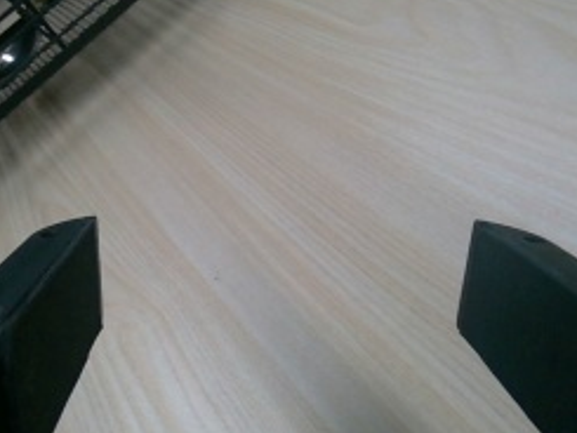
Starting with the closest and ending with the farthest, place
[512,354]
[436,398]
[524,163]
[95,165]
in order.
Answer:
1. [512,354]
2. [436,398]
3. [524,163]
4. [95,165]

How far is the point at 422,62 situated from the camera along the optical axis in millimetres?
202

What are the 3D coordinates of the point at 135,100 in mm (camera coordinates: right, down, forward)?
(-80, -61, 260)

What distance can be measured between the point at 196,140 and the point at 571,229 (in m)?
0.145

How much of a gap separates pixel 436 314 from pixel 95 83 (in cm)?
23.1

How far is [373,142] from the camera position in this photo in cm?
19.0

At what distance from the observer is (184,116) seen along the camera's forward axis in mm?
238

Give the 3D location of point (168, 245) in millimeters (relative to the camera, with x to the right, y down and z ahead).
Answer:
(-47, 12, 198)

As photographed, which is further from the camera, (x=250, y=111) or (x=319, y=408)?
(x=250, y=111)

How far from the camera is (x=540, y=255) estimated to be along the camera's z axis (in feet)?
0.281

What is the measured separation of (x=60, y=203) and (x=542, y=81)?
20.6 centimetres

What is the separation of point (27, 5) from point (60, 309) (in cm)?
23.3

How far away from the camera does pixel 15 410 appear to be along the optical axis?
2.40 inches

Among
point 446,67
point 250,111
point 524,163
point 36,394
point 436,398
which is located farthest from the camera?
point 250,111

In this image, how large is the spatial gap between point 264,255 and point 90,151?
12.5 cm

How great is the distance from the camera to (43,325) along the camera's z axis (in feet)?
0.225

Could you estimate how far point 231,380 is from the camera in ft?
0.520

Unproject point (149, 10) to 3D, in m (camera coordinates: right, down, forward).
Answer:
(-0.087, -0.129, 0.309)

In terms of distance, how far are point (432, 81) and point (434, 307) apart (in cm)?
8.9

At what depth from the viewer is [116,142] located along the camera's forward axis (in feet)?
0.811

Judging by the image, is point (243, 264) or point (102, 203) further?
point (102, 203)

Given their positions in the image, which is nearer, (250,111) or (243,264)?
(243,264)

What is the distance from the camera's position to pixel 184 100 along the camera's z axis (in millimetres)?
245
